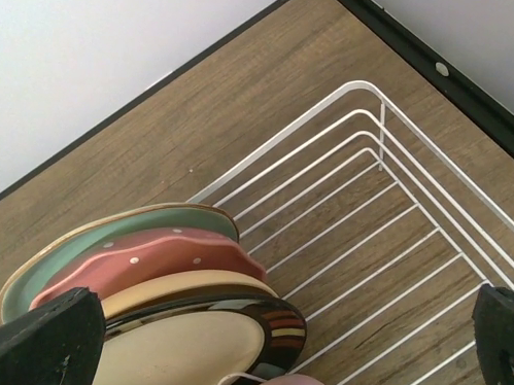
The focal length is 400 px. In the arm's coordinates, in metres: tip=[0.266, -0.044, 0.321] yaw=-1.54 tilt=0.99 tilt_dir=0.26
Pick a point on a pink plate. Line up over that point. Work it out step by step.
Pink plate: at (137, 257)
Spot straight below the gripper: (399, 373)
Offset right in the image ~ -0.148 m
Offset up in the image ~ 0.062 m
Image right, in the arm's axes = (cos(yaw), sin(yaw)) = (cos(-1.54), sin(-1.54)) = (0.031, -1.000)
Image up, in the arm's axes = (-sin(yaw), cos(yaw)) = (1.000, 0.031)
Move = offset right * image right + offset up * image up = -0.148 * (0.031, -1.000) + 0.062 * (1.000, 0.031) = (0.057, 0.150) m
Target = tip + move = (0.266, -0.044) + (0.057, 0.150) = (0.323, 0.106) m
Distance to move = sqrt(0.057**2 + 0.150**2) = 0.160 m
Already lined up (within 0.02 m)? 0.160 >= 0.02, so no
